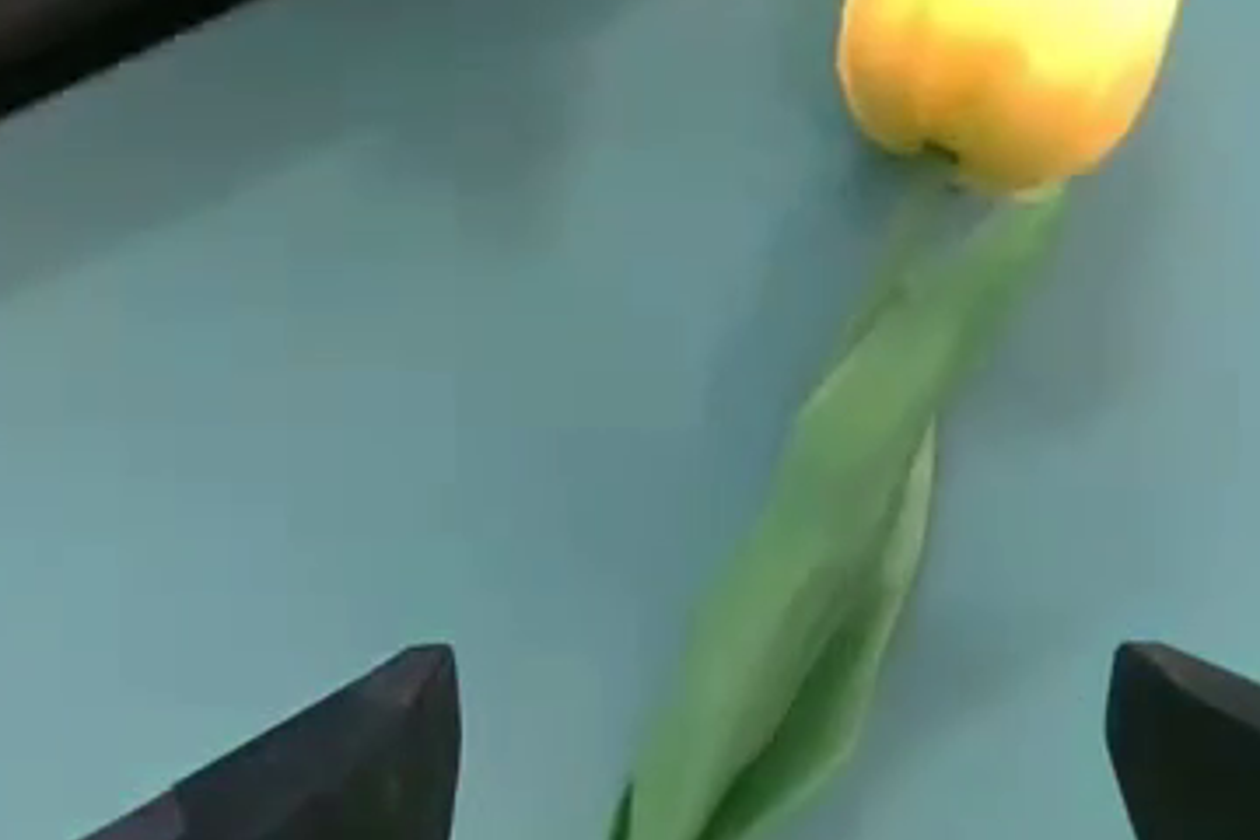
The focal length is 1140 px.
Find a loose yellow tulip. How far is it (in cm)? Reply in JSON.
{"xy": [1023, 8], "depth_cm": 12.3}
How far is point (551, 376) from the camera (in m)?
0.148
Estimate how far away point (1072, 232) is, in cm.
14.8
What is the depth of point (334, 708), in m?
0.088
